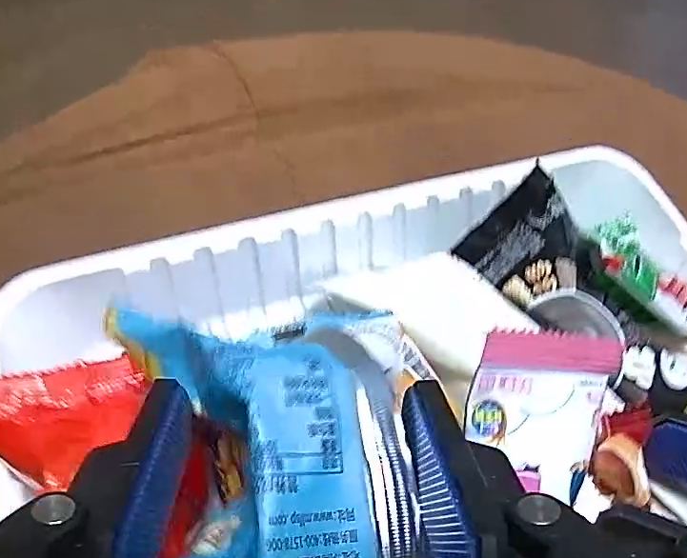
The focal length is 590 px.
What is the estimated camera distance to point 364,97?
321mm

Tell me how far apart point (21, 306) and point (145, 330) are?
0.07 metres

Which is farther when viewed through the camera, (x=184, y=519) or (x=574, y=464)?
(x=574, y=464)

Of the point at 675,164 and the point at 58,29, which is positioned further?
the point at 58,29

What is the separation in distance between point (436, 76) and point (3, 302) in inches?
10.88

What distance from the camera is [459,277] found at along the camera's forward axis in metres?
0.22

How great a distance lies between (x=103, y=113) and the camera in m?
0.30

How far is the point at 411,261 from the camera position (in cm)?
23.1

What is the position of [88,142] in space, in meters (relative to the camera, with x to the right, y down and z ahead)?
(-0.135, -0.072, 0.284)

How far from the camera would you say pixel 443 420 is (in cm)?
10.1

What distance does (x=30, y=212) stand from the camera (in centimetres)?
25.5

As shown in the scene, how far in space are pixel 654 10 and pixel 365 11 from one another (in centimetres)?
107.7

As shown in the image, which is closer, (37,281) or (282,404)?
(282,404)

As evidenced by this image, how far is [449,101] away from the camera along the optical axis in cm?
32.9

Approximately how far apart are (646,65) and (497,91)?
4.480ft

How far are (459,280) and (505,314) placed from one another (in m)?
0.02

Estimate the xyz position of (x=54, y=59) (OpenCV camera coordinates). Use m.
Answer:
(-0.615, -0.468, 1.084)

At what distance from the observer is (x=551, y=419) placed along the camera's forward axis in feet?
0.51

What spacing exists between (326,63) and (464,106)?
0.286ft

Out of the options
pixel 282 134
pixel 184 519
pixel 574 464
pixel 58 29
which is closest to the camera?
pixel 184 519

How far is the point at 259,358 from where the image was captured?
4.33 inches

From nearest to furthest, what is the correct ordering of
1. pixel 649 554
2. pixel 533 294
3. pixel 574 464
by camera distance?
1. pixel 649 554
2. pixel 574 464
3. pixel 533 294

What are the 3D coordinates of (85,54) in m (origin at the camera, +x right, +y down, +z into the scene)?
(-0.547, -0.477, 1.099)
